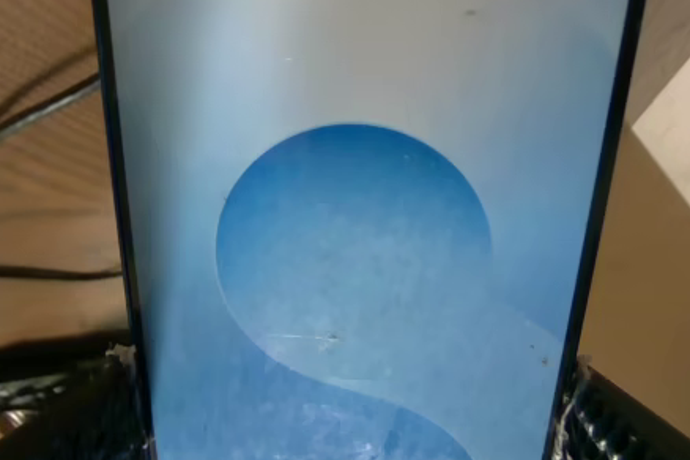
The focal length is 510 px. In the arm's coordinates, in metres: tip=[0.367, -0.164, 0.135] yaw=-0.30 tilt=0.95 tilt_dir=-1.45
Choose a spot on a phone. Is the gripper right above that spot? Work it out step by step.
Phone: pixel (364, 76)
Going straight down, the gripper lands at: (351, 390)
Gap right in the image ≈ 0.024 m
Gap up in the image ≈ 0.037 m
Image right, in the arm's axes = (cos(yaw), sin(yaw)) = (cos(-0.30), sin(-0.30)) = (0.955, -0.296)
Image up, in the arm's axes = (-sin(yaw), cos(yaw)) = (0.296, 0.955)
Move = gap right · image right + gap up · image up = 0.024 · (0.955, -0.296) + 0.037 · (0.296, 0.955) = (0.034, 0.028) m
Goal = tip + move = (0.367, -0.164) + (0.034, 0.028) = (0.401, -0.136) m
Length of the move = √(0.034² + 0.028²) = 0.044 m
Lined up (within 0.02 m)? 0.044 ≥ 0.02, so no
